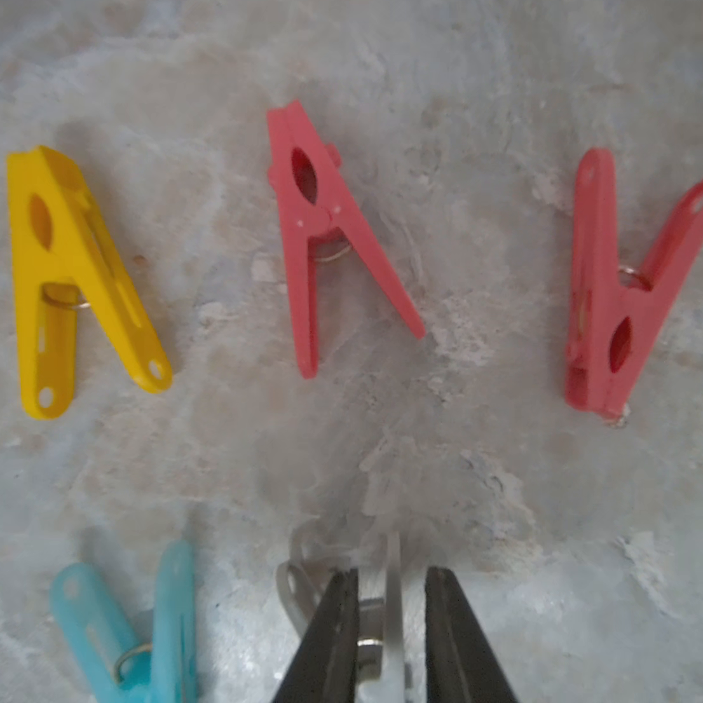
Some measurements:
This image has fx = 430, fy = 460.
Which of the yellow clothespin located at (77,285) or the grey clothespin located at (392,599) has the larger y coordinate if y increases downward in the image? the grey clothespin
If a box is put right beside the grey clothespin located at (392,599) on its right-hand side in the picture, is it horizontally closer to the yellow clothespin located at (77,285) than the grey clothespin located at (392,599) is? no
If you listed the objects in the order a Hebrew reader scans a line, which comes first, the yellow clothespin located at (77,285) or the grey clothespin located at (392,599)? the grey clothespin
